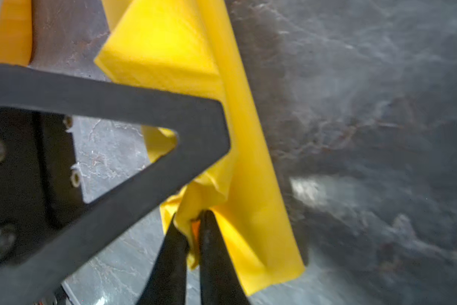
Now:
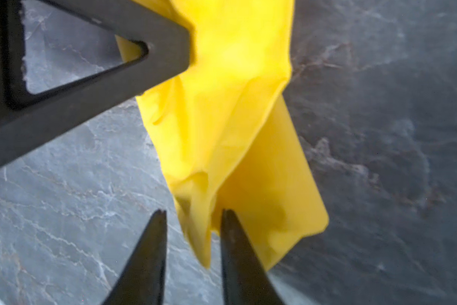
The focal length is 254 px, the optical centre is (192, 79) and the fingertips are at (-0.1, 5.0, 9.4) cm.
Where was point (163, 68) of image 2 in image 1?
[193, 158]
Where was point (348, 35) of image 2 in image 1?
[402, 86]
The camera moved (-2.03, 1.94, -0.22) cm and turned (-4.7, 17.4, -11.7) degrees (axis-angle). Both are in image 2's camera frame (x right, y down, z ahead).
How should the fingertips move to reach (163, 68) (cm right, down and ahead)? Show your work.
Same point in image 1: (193, 158)
Lens distortion: small, but non-square pixels can throw off triangulation
Estimated depth ≈ 9.2 cm
Right of the camera = (x − centre x) × depth ÷ focal length = (163 − 192) × 9.2 ÷ 254 = -1.1 cm
Down from the camera = (y − centre y) × depth ÷ focal length = (68 − 79) × 9.2 ÷ 254 = -0.4 cm
Offset = (right, down, depth) − fingertips = (-1.1, -0.4, 9.2) − (-0.1, 5.0, 9.4) = (-1.0, -5.4, -0.2) cm
Would closing now pinch that exact spot? no
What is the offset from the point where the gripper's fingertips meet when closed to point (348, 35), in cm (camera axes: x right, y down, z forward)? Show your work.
Same point in image 1: (402, 86)
Lens distortion: small
Corrected for the turn = (402, 86) rotated by (4.7, -17.4, 11.7) degrees = (293, 94)
Shift in y = 94 − 35 = 59 px
Pixels from centre = 94 − 79 = 15 px
Depth = (focal length × move down − pixels from centre × move ahead) ÷ shift = (254 × 1.94 − 15 × (-0.22)) ÷ 59 = (492.76 − (-3.3)) ÷ 59 = 496.06 ÷ 59 = 8.4 cm
Right of the camera = (x − centre x) × depth ÷ focal length = (348 − 192) × 8.4 ÷ 254 = 5.2 cm
Down from the camera = (y − centre y) × depth ÷ focal length = (35 − 79) × 8.4 ÷ 254 = -1.5 cm
Offset = (right, down, depth) − fingertips = (5.2, -1.5, 8.4) − (-0.1, 5.0, 9.4) = (5.3, -6.5, -1.0) cm
Would closing now pinch that exact spot? no
